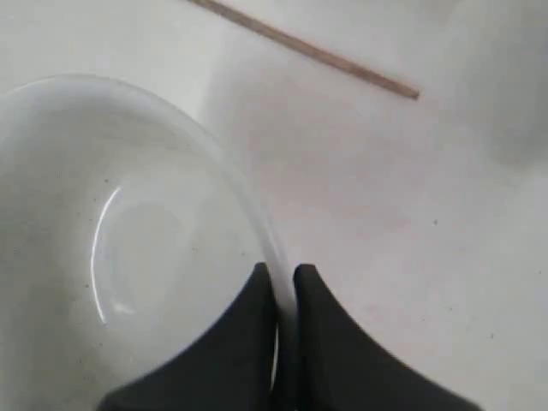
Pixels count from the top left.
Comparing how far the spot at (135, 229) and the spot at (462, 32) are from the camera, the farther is the spot at (462, 32).
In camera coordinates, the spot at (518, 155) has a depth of 9.1 in.
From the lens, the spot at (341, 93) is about 9.5 in away.
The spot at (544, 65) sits 8.5 in from the camera.
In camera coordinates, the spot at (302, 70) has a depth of 9.5 in.
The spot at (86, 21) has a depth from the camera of 10.1 in.
